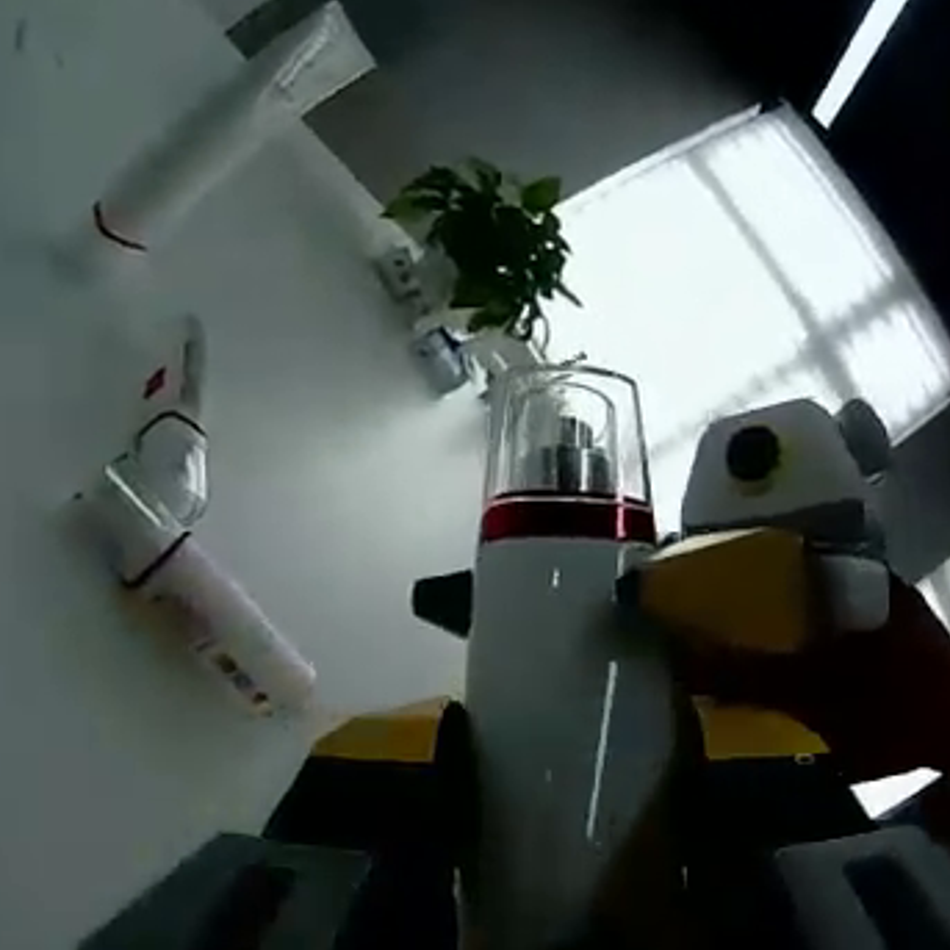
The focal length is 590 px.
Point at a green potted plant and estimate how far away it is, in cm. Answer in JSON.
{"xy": [486, 225], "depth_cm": 100.7}
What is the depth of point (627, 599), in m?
0.102
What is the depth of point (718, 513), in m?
0.217
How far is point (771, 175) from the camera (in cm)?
244.1
